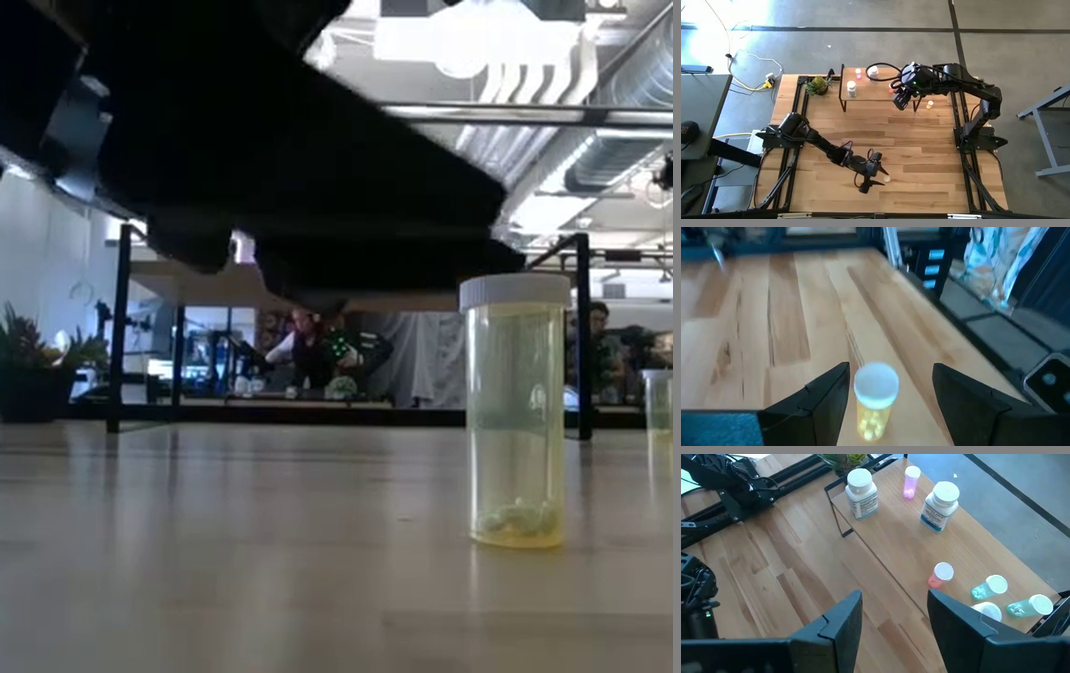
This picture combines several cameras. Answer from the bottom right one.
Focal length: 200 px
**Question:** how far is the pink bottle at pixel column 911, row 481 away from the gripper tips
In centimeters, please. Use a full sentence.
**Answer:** The straight-line distance between the gripper tips and the pink bottle at pixel column 911, row 481 is 29.9 centimeters.

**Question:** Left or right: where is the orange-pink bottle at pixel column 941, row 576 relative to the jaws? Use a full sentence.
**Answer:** From the hand's current position, the orange-pink bottle at pixel column 941, row 576 is to the right.

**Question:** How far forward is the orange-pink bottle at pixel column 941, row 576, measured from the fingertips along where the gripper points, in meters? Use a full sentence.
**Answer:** Projected onto the approach axis, the distance from the fingertips to the orange-pink bottle at pixel column 941, row 576 comes to 0.156 meters.

